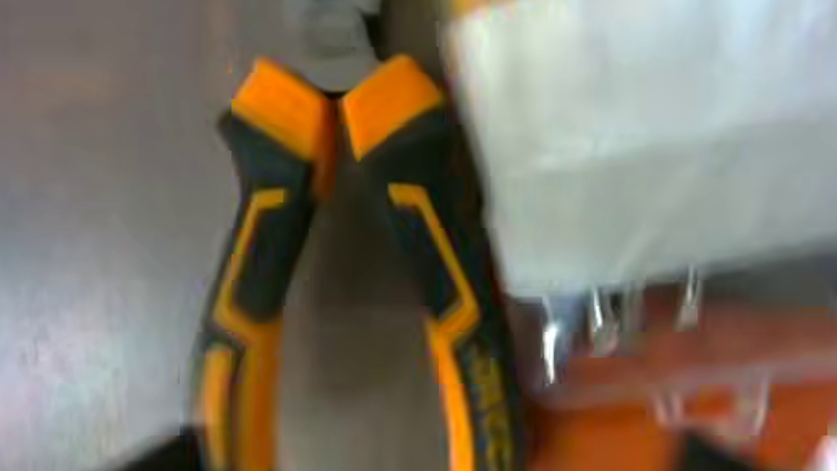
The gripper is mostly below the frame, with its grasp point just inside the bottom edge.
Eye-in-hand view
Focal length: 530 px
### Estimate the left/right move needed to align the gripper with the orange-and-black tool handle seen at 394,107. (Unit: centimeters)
0.7 centimeters to the left

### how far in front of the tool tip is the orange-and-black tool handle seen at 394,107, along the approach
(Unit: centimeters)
2.7 centimeters

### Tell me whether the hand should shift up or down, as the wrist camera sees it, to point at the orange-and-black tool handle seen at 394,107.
Up

